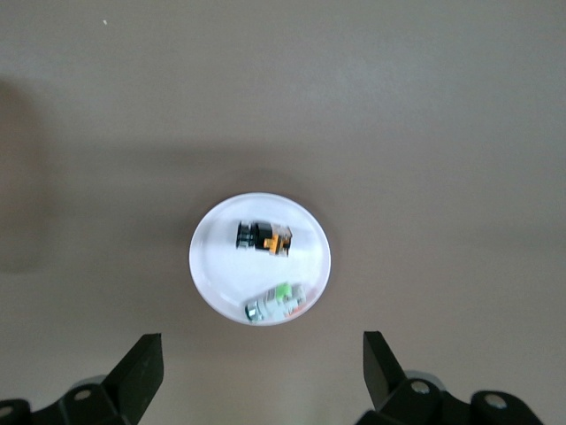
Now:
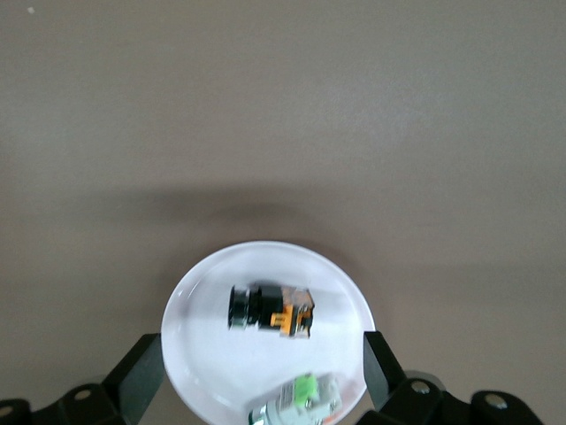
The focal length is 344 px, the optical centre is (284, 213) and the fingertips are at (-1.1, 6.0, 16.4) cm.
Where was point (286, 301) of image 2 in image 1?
[274, 232]
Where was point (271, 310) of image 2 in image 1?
[264, 236]
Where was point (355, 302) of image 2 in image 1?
[319, 237]
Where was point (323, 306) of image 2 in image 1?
[297, 238]
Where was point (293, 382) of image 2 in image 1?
[275, 288]
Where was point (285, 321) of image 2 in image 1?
[273, 245]
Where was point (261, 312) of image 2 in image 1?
[258, 238]
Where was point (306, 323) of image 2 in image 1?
[286, 246]
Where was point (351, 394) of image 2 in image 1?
[312, 295]
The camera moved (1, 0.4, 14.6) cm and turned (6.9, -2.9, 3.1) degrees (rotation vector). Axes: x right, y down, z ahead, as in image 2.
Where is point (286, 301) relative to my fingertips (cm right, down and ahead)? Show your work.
Match in image 1: (274, 232)
Lens distortion: small
Corrected for the turn = (274, 232) rotated by (-6.9, 2.9, -3.1) degrees = (294, 274)
Shift in y = 274 - 301 = -27 px
Pixels from centre = 274 - 213 = 61 px
Depth = (focal length · move down - pixels from centre · move ahead) / shift = (344 · 0.4 - 61 · 14.6) / (-27) = (137.6 - 890.6) / (-27) = -753 / (-27) = 27.9 cm
Right of the camera = (x - centre x) · depth / focal length = (286 - 284) · 27.9 / 344 = 0.2 cm
Down from the camera = (y - centre y) · depth / focal length = (301 - 213) · 27.9 / 344 = 7.1 cm
Offset = (right, down, depth) - fingertips = (0.2, 7.1, 27.9) - (-1.1, 6.0, 16.4) = (1.3, 1.1, 11.5) cm
If I closed now, would that point be between the fingertips? no
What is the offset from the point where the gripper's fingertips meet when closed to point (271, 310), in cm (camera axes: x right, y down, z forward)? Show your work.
Match in image 1: (264, 236)
Lens distortion: small
Corrected for the turn = (264, 236) rotated by (-6.9, 2.9, -3.1) degrees = (284, 279)
Shift in y = 279 - 310 = -31 px
Pixels from centre = 279 - 213 = 66 px
Depth = (focal length · move down - pixels from centre · move ahead) / shift = (344 · 0.4 - 66 · 14.6) / (-31) = (137.6 - 963.6) / (-31) = -826 / (-31) = 26.6 cm
Right of the camera = (x - centre x) · depth / focal length = (271 - 284) · 26.6 / 344 = -1.0 cm
Down from the camera = (y - centre y) · depth / focal length = (310 - 213) · 26.6 / 344 = 7.5 cm
Offset = (right, down, depth) - fingertips = (-1.0, 7.5, 26.6) - (-1.1, 6.0, 16.4) = (0.1, 1.5, 10.2) cm
If I closed now, would that point be between the fingertips? no
